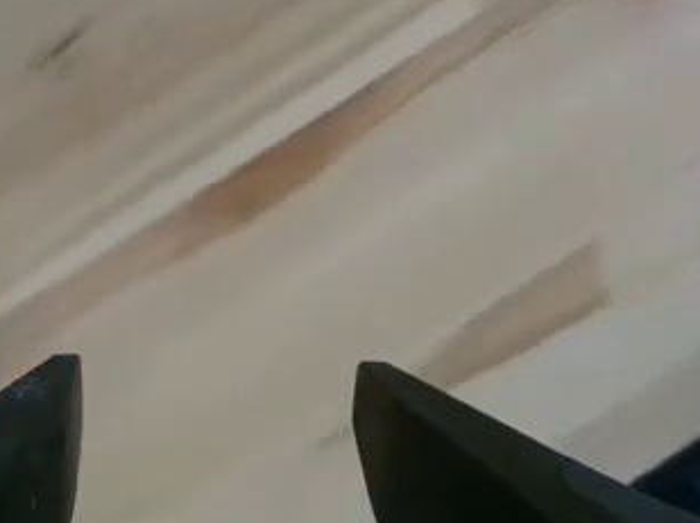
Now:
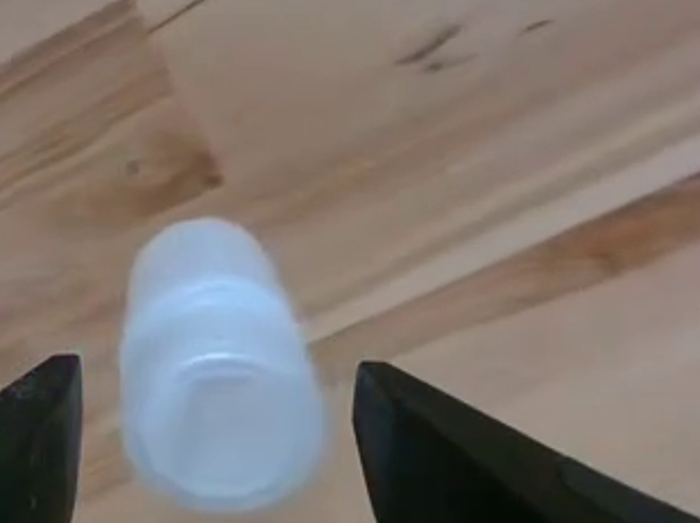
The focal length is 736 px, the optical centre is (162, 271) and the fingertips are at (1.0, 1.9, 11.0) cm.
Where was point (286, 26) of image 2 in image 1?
out of view
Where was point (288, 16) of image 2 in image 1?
out of view
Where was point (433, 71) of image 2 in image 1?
[65, 70]
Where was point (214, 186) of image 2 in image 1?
out of view
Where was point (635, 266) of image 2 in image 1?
[261, 211]
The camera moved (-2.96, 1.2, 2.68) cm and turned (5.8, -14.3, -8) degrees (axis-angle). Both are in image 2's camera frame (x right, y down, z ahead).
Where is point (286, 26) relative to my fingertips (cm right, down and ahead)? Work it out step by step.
Match in image 1: out of view, so can't triangulate
Depth ≈ 14.9 cm
Right of the camera = (x - centre x) × depth / focal length = (286 - 162) × 14.9 / 736 = 2.5 cm
Down from the camera = (y - centre y) × depth / focal length = (26 - 271) × 14.9 / 736 = -5.0 cm
From the fingertips = (right, down, depth) - fingertips = (2.5, -5.0, 14.9) - (1.0, 1.9, 11.0) = (1.5, -6.9, 3.9) cm
Would the fingertips close on that exact spot? no
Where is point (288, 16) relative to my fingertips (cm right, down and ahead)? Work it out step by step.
Match in image 1: out of view, so can't triangulate
Depth ≈ 14.9 cm
Right of the camera = (x - centre x) × depth / focal length = (288 - 162) × 14.9 / 736 = 2.6 cm
Down from the camera = (y - centre y) × depth / focal length = (16 - 271) × 14.9 / 736 = -5.2 cm
From the fingertips = (right, down, depth) - fingertips = (2.6, -5.2, 14.9) - (1.0, 1.9, 11.0) = (1.6, -7.1, 3.9) cm
Would the fingertips close on that exact spot? no
